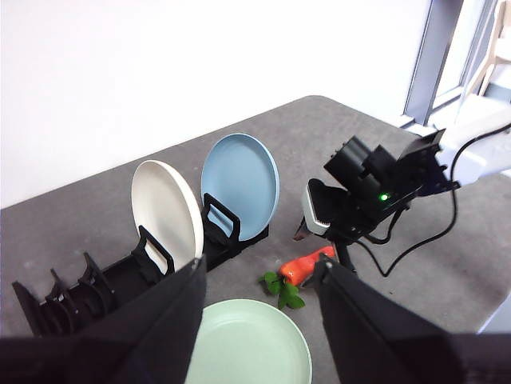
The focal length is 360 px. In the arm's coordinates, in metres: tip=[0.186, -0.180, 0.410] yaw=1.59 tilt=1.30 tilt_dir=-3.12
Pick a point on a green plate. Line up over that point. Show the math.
Green plate: at (251, 348)
Going straight down, the gripper lands: below the picture
Error right in the picture ≈ -0.015 m
Error up in the picture ≈ 0.205 m
Picture right, in the arm's axes = (cos(yaw), sin(yaw)) = (cos(1.59), sin(1.59)) = (-0.019, 1.000)
Picture up, in the arm's axes = (-sin(yaw), cos(yaw)) = (-1.000, -0.019)
Move = error right · picture right + error up · picture up = -0.015 · (-0.019, 1.000) + 0.205 · (-1.000, -0.019) = (-0.205, -0.019) m
Goal = tip + move = (0.186, -0.180) + (-0.205, -0.019) = (-0.019, -0.199) m
Distance to move = √((-0.205)² + (-0.019)²) = 0.206 m
Lined up before moving (within 0.02 m)? 0.206 ≥ 0.02, so no
